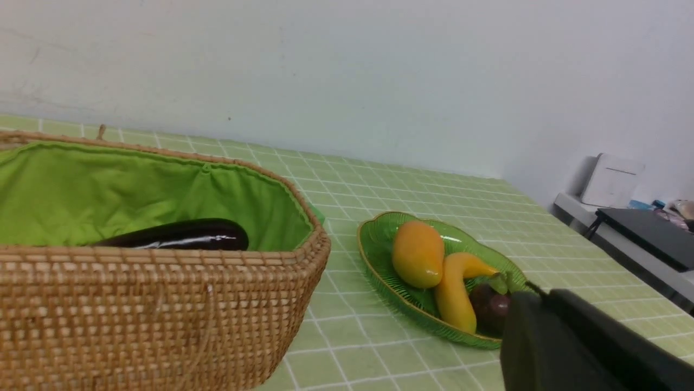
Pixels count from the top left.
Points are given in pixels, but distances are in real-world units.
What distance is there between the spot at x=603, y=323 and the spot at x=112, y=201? Somewhere around 377 mm.
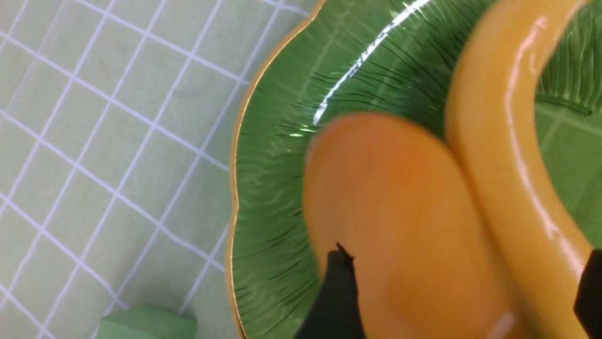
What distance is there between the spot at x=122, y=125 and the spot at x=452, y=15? Somewhere around 197 mm.
